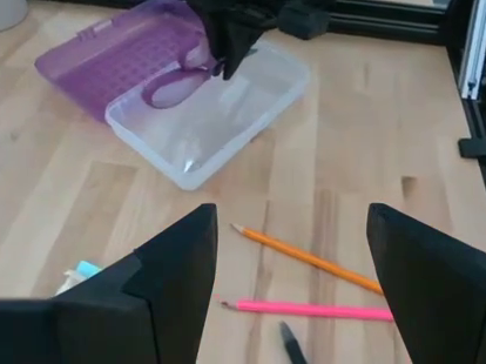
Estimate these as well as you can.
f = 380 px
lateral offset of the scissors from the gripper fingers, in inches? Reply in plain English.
The arm's lateral step to align the jaws with the scissors is 4.7 inches to the left.

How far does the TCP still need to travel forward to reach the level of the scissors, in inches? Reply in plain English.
Depth-wise, along the approach, the scissors lies in front of the fingers by 14.1 inches.

